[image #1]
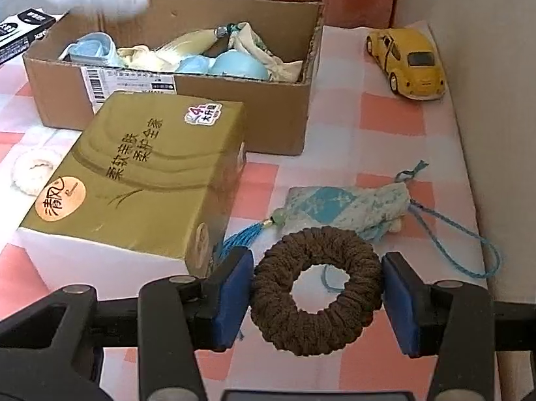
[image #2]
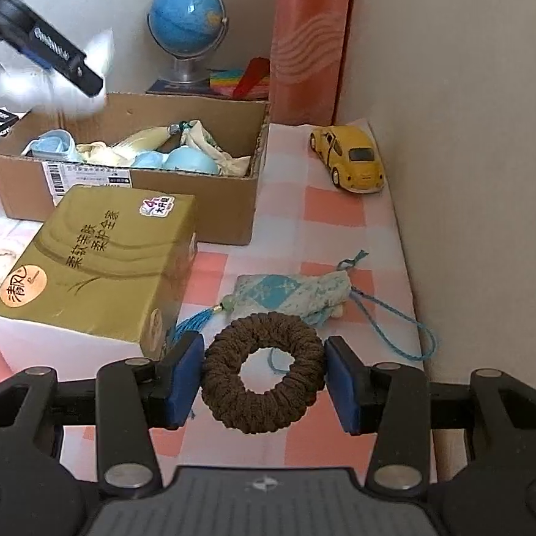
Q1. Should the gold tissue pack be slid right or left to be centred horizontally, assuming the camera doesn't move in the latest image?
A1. right

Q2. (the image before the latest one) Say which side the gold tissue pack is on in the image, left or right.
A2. left

